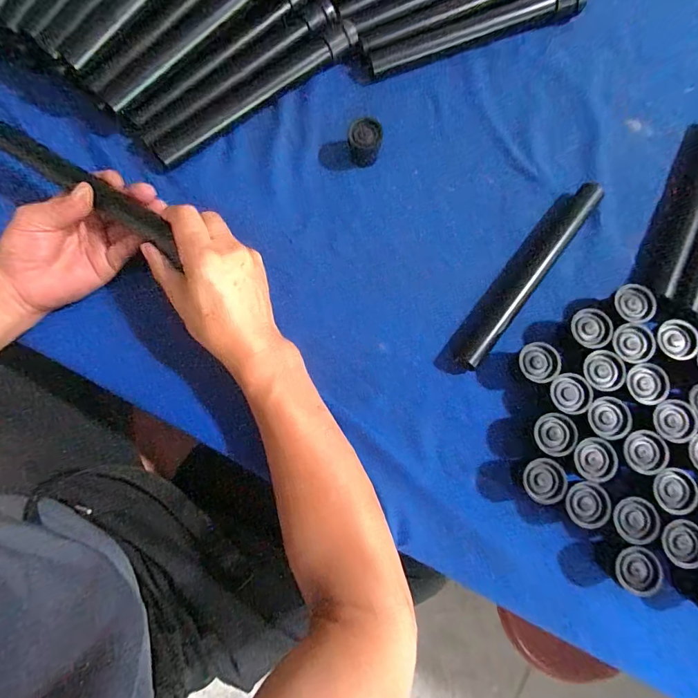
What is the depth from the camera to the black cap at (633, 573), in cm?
31.6
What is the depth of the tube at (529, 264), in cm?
37.2
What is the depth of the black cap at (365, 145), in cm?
40.1
